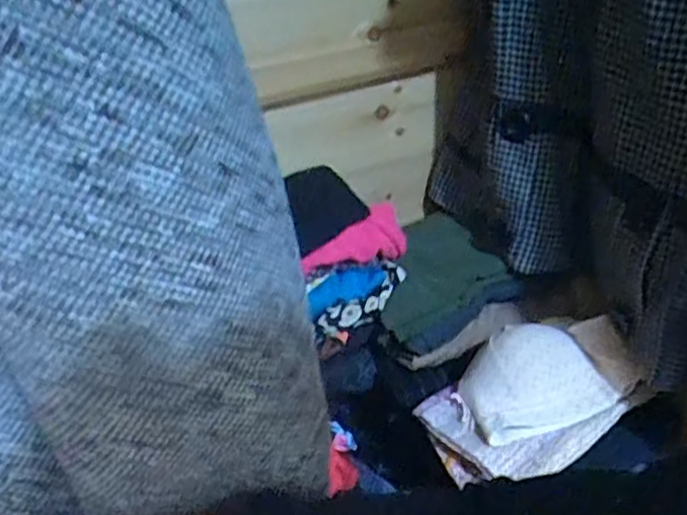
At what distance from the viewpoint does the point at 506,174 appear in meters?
0.785

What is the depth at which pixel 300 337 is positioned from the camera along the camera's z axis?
0.362 m

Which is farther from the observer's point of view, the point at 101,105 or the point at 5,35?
the point at 101,105

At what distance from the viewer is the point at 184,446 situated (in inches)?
12.19

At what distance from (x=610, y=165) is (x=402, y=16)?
0.310m

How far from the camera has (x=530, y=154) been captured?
74.3 cm

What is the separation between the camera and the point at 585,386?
2.325 feet

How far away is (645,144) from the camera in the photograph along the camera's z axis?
0.606 meters

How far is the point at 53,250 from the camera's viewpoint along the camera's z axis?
24.2 centimetres

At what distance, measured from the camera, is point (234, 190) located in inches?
11.21

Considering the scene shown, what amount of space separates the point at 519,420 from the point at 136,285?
529 mm

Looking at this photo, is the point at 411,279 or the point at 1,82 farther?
the point at 411,279

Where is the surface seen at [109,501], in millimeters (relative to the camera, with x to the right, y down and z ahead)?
(-112, 117, 315)

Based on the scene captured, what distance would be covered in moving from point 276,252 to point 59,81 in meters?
0.134

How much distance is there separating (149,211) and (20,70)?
6.6cm

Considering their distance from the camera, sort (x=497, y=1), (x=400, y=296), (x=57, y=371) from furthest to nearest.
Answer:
1. (x=400, y=296)
2. (x=497, y=1)
3. (x=57, y=371)

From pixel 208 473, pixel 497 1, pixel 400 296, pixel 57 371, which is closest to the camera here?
pixel 57 371

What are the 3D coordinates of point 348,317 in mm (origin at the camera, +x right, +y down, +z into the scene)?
(5, 70, 765)

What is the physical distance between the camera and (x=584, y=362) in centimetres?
72.0

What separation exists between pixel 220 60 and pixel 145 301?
0.337 feet

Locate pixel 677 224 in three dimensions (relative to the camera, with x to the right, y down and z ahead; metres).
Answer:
(0.300, -0.030, 0.590)

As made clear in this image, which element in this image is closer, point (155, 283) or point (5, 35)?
point (5, 35)

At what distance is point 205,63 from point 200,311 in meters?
0.103
